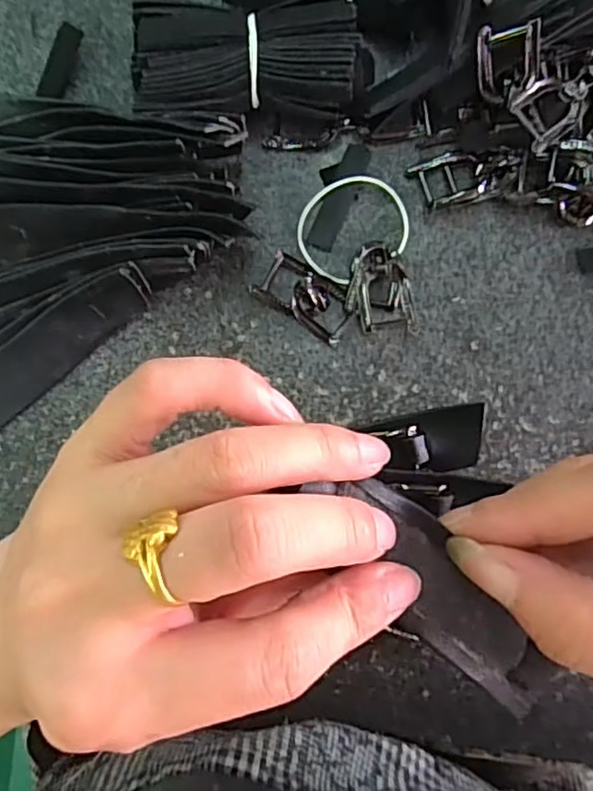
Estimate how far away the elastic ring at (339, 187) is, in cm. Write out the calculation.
Opposite edges: (301, 256), (400, 199)
True size ≈ 5.0 cm
Size in pixels = √((400 - 301)² + (256 - 199)²) = 114 px
Focal length ≈ 630 px
Depth = focal length · true size / size in pixels = 630 · 5.0 / 114 = 27.6 cm
